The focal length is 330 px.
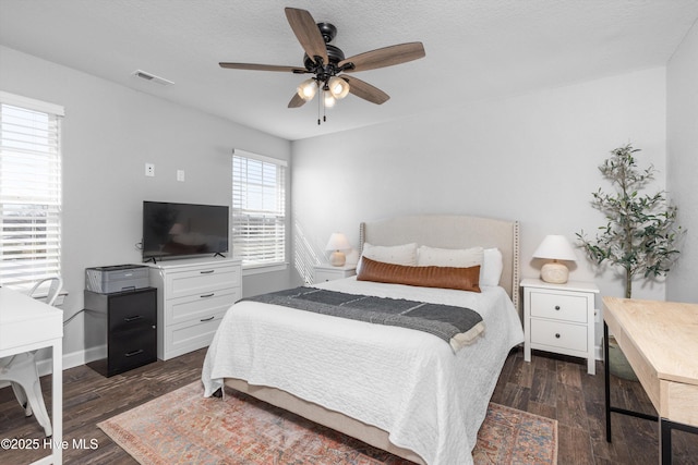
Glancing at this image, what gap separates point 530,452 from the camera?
70.9 inches

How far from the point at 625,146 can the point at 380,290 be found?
260cm

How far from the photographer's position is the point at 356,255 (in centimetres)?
461

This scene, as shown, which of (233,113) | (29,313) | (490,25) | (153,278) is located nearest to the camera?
(29,313)

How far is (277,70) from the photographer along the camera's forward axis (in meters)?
2.10

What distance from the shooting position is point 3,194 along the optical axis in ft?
8.44

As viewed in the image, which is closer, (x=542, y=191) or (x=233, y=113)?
(x=542, y=191)

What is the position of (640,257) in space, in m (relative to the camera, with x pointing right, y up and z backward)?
(2.54, -0.22, -2.87)

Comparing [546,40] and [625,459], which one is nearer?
[625,459]

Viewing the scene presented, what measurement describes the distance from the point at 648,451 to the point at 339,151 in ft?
13.7

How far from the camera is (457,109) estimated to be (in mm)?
3799

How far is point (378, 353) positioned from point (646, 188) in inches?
117

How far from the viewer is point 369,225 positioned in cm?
437

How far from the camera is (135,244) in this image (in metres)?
3.37

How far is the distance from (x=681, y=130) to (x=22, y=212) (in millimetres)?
5241

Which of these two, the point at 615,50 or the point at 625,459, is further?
the point at 615,50

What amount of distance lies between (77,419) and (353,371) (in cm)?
185

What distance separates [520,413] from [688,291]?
1576 millimetres

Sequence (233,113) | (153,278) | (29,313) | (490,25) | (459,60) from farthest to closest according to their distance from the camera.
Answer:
(233,113) > (153,278) > (459,60) > (490,25) > (29,313)

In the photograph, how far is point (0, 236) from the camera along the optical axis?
2559mm

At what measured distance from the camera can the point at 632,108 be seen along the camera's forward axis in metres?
2.98

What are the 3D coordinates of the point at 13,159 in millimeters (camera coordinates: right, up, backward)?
(-2673, 582, -2627)

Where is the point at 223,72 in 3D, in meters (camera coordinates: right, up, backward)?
(-1.12, 1.42, -2.92)
